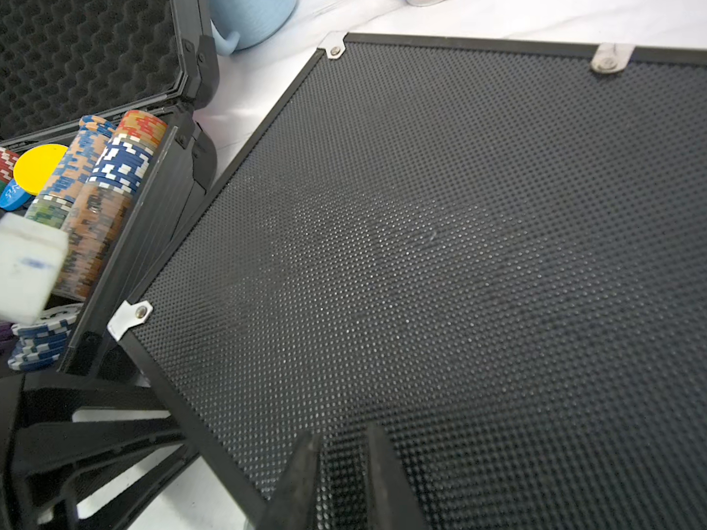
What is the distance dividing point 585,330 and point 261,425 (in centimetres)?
10.7

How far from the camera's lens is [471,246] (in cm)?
11.8

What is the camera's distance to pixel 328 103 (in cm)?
17.5

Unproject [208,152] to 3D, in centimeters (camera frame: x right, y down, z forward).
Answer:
(-11.9, -8.6, 26.6)

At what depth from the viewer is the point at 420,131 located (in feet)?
0.482

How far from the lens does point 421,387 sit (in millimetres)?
106

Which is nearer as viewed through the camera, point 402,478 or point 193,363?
point 402,478

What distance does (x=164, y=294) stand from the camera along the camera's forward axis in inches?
6.23

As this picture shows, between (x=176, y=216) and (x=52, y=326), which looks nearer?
(x=52, y=326)

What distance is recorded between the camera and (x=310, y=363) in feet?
0.396

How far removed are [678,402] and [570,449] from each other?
0.094 ft

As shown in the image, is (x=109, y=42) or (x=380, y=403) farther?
(x=109, y=42)

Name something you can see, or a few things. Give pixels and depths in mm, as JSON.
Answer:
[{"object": "medium black case", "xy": [492, 273], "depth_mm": 112}]

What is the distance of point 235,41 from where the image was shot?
346 millimetres

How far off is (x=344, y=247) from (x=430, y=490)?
0.271 ft

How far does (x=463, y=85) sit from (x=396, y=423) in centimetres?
13.4

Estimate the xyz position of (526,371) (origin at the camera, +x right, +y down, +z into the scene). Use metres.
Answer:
(0.051, 0.029, 0.099)

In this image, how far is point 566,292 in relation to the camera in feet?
0.339
